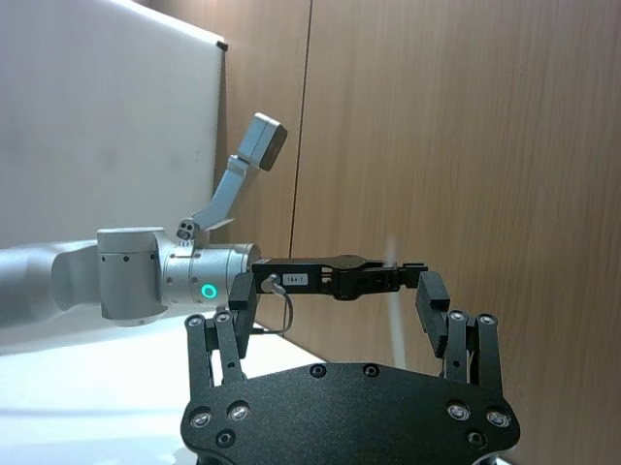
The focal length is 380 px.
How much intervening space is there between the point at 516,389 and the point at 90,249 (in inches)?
18.98

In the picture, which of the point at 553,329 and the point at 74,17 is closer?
the point at 553,329

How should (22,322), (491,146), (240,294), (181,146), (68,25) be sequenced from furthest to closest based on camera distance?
(181,146) > (68,25) > (491,146) > (22,322) > (240,294)

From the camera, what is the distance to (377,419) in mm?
103

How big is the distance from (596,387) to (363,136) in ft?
1.450

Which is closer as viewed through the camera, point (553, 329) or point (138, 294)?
point (138, 294)

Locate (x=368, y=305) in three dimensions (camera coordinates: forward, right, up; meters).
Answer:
(0.616, 0.090, -0.119)

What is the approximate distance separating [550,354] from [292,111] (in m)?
0.584

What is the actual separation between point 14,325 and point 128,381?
277 mm

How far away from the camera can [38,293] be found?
31.1 cm

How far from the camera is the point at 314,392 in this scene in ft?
0.366

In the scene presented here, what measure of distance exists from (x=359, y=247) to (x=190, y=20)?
35.36 inches

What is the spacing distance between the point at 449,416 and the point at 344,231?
55.2 cm

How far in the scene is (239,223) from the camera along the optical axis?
0.921m

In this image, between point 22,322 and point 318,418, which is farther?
point 22,322

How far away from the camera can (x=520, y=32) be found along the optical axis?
43.6 centimetres

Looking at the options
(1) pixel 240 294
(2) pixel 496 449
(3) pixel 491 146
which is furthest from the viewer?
(3) pixel 491 146

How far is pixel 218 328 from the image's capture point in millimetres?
153

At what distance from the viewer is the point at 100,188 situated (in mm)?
805

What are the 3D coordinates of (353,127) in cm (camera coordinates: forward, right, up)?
(63.1, 6.8, 17.4)

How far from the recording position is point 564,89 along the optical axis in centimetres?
40.7

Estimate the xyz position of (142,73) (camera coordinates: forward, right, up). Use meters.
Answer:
(0.820, -0.369, 0.346)

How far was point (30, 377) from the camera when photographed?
536 millimetres
